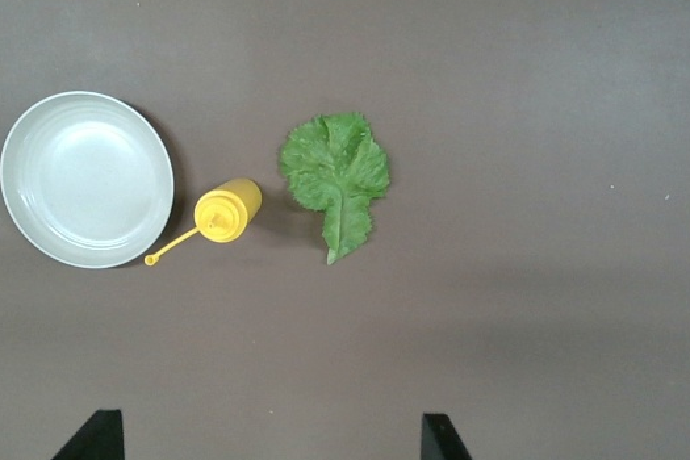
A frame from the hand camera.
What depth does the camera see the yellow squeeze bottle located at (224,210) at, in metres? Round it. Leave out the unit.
0.44
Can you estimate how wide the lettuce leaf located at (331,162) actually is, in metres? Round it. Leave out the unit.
0.11
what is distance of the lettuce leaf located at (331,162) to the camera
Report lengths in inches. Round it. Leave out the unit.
22
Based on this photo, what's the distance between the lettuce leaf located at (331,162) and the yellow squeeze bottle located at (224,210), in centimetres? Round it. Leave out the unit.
17
